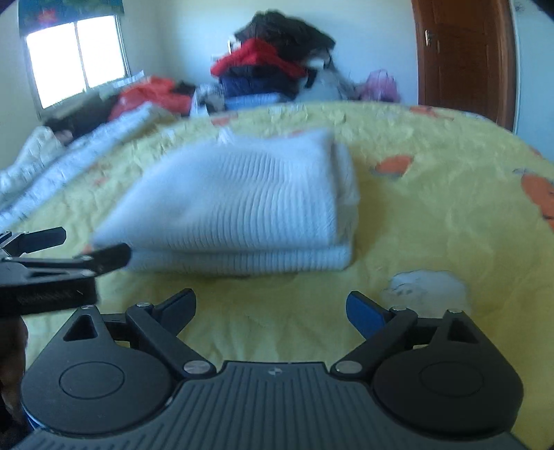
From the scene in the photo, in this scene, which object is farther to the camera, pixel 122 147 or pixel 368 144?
pixel 122 147

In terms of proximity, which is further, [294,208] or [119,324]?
[294,208]

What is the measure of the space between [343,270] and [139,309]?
5.93 inches

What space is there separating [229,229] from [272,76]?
5.650 feet

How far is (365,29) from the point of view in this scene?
1617 millimetres

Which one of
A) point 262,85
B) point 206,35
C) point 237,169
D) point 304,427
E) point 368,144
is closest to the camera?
point 304,427

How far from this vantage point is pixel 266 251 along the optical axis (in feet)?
0.596

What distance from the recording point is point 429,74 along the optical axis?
1.625 meters

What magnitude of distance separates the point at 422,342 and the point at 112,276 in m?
0.267

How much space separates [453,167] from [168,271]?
381 mm

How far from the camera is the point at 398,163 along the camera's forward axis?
12.82 inches

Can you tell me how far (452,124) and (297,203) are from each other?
1.785 ft

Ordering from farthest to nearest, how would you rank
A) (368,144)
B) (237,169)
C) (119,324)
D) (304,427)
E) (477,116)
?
1. (477,116)
2. (368,144)
3. (237,169)
4. (119,324)
5. (304,427)

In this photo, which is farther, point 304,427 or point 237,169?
point 237,169

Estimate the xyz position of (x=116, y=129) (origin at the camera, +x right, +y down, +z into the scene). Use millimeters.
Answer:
(-505, -327, 663)

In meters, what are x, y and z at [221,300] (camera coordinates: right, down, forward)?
(-0.040, 0.052, 0.188)

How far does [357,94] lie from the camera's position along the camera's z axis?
5.889ft

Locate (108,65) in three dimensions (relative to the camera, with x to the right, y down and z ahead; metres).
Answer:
(-1.626, -1.623, 1.731)

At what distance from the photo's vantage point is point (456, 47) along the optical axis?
1.354 metres

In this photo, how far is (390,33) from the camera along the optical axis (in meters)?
1.560

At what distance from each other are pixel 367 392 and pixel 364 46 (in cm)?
248.7

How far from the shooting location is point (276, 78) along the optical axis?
5.064 feet

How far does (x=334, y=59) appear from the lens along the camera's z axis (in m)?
1.891
